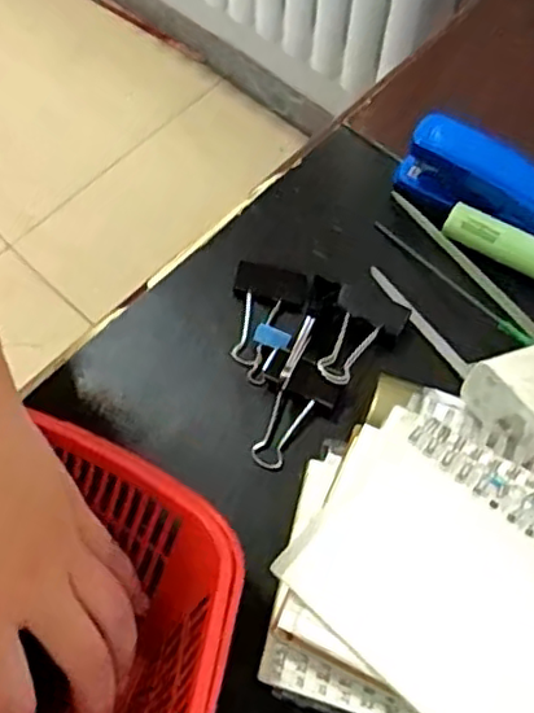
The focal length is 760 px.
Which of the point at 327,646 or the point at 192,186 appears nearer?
the point at 327,646

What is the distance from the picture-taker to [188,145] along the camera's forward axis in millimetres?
1398

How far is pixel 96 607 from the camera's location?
11.98 inches

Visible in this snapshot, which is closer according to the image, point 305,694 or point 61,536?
point 61,536

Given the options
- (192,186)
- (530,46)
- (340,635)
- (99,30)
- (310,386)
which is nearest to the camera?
(340,635)

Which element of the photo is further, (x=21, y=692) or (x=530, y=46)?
(x=530, y=46)

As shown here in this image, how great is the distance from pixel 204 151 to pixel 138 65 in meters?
0.371

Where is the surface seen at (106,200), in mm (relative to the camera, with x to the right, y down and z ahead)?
(-314, -307, 1448)

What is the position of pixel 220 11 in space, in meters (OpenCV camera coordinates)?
(-0.077, -0.583, 1.239)

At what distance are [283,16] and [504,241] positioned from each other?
839mm

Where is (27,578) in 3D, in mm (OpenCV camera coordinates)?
(-92, 85, 290)

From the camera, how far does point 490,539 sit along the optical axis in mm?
341

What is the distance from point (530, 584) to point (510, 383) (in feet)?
0.309

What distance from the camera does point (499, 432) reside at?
37.4 cm

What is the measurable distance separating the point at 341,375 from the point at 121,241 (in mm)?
1074

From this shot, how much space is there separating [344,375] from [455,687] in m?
0.159

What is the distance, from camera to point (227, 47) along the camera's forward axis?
58.28 inches

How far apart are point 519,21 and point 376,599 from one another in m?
0.443

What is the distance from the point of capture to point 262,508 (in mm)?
408

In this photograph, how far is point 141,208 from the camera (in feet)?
4.655

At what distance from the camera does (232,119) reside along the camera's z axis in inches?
57.64

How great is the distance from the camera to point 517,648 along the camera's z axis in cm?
32.3

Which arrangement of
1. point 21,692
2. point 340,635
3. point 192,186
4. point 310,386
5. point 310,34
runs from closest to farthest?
point 21,692 < point 340,635 < point 310,386 < point 310,34 < point 192,186
